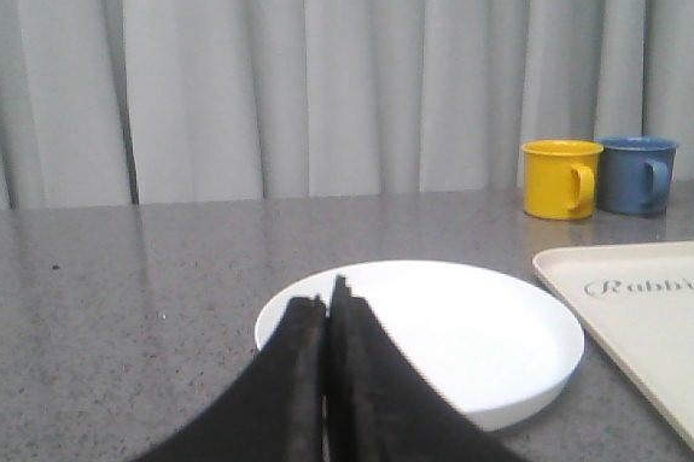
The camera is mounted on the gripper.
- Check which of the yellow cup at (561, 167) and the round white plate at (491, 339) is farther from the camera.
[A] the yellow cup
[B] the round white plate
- A
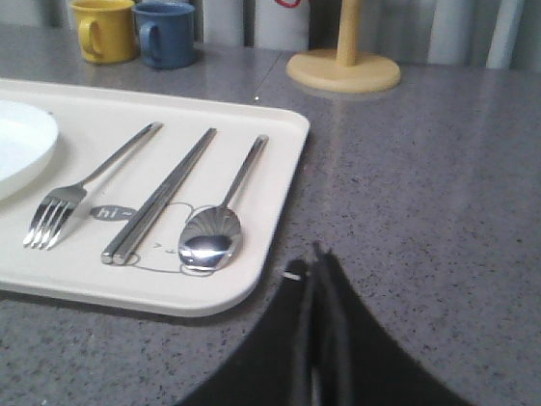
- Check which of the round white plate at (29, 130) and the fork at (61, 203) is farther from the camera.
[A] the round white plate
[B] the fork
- A
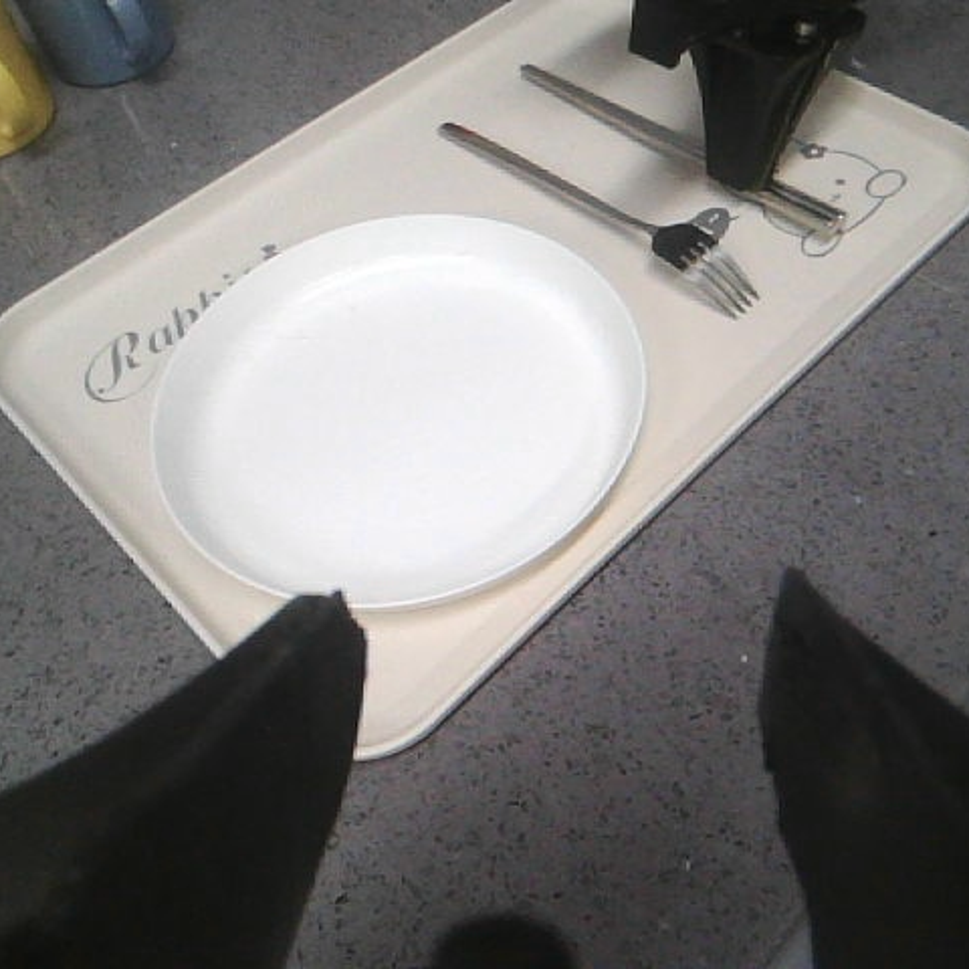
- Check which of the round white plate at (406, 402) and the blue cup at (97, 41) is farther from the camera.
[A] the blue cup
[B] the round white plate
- A
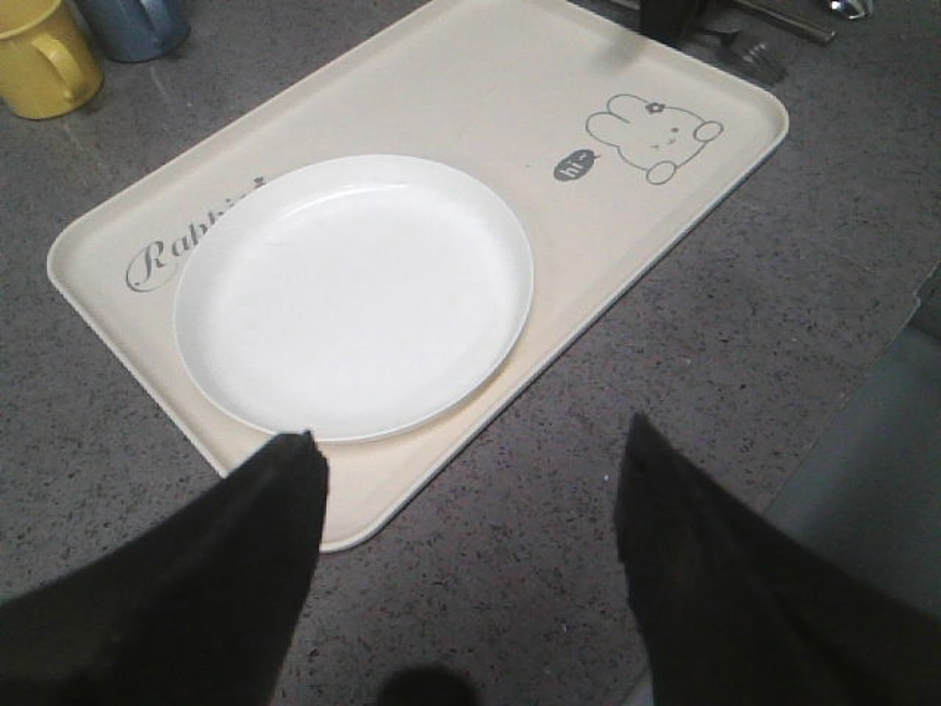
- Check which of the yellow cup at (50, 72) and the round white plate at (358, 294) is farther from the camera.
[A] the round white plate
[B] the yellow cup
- B
